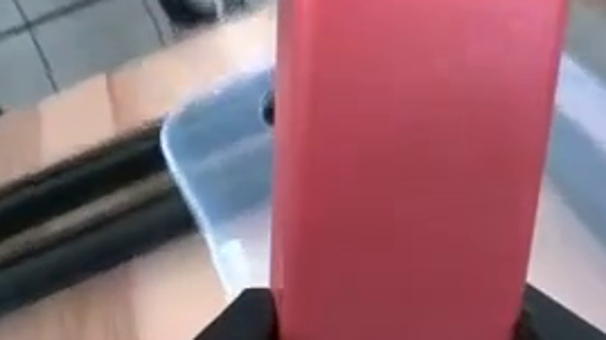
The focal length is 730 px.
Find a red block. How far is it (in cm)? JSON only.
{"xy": [417, 46], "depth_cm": 7.8}
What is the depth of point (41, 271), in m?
0.32
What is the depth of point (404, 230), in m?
0.08
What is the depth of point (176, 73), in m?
0.41
